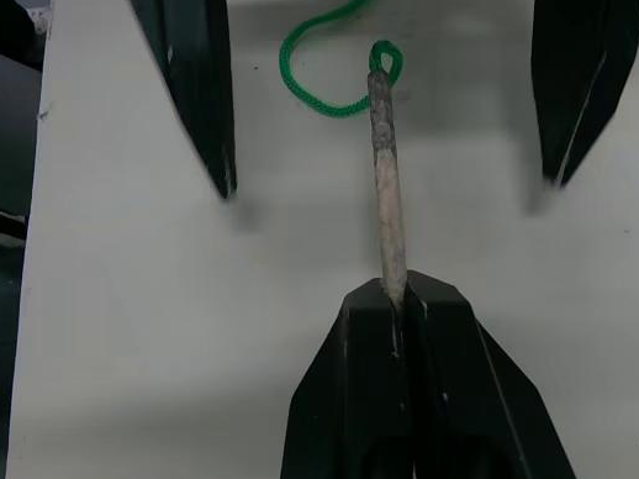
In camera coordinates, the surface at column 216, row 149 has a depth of 97 mm.
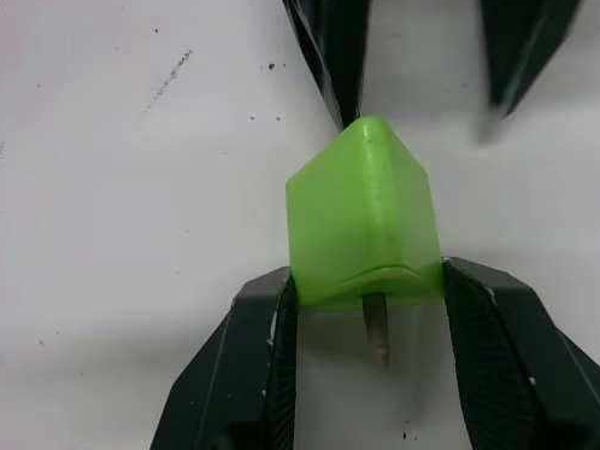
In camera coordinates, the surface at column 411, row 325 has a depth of 99 mm.
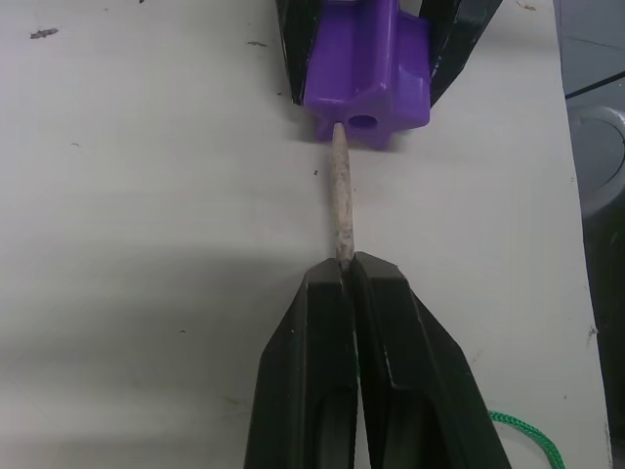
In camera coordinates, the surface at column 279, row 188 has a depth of 109 mm.
